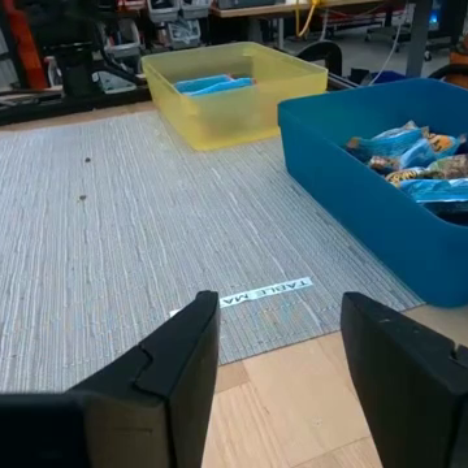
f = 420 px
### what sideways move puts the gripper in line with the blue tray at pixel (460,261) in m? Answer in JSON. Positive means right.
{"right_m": 0.114}

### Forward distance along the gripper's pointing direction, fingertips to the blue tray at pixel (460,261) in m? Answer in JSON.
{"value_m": 0.124}

